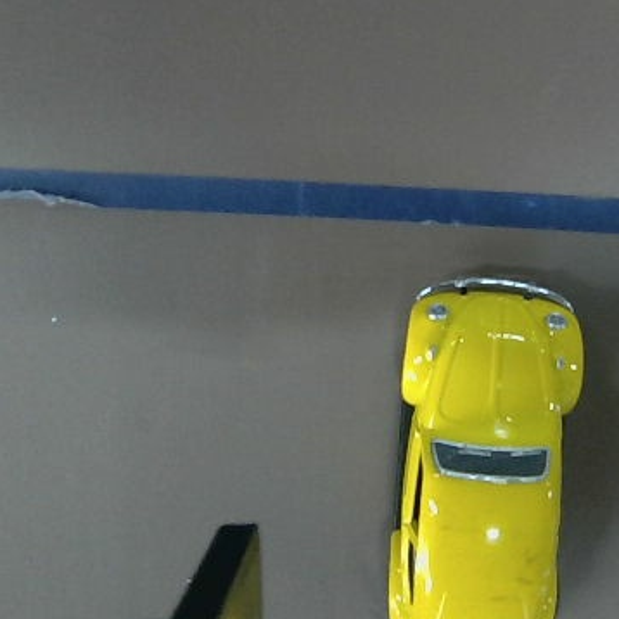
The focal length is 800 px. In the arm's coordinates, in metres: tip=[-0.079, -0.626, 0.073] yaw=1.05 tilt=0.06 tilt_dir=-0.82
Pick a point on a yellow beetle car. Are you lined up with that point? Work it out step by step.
Yellow beetle car: at (493, 353)
Going straight down, the gripper lands at: (469, 468)
Gap right in the image ≈ 0.007 m
Gap up in the image ≈ 0.027 m
Image right, in the arm's axes = (cos(yaw), sin(yaw)) = (cos(1.05), sin(1.05)) = (0.498, 0.867)
Image up, in the arm's axes = (-sin(yaw), cos(yaw)) = (-0.867, 0.498)
Move = gap right * image right + gap up * image up = 0.007 * (0.498, 0.867) + 0.027 * (-0.867, 0.498) = (-0.020, 0.020) m
Target = tip + move = (-0.079, -0.626) + (-0.020, 0.020) = (-0.099, -0.606) m
Distance to move = sqrt((-0.020)^2 + 0.020^2) = 0.028 m
Lined up (within 0.02 m)? 0.028 >= 0.02, so no
